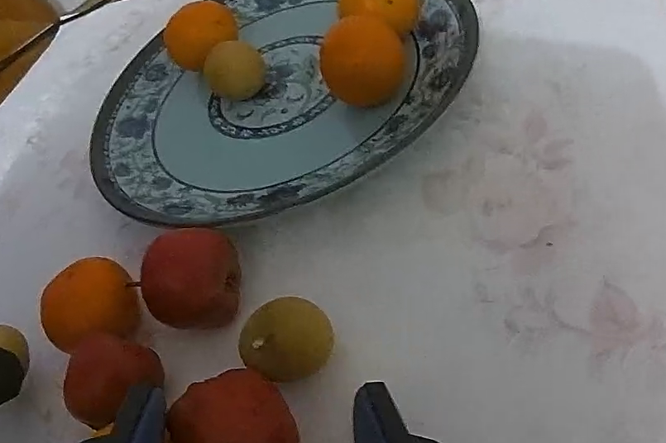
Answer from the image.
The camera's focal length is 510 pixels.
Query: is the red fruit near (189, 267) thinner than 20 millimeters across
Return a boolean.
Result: False
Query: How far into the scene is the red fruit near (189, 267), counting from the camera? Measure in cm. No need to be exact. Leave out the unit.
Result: 15
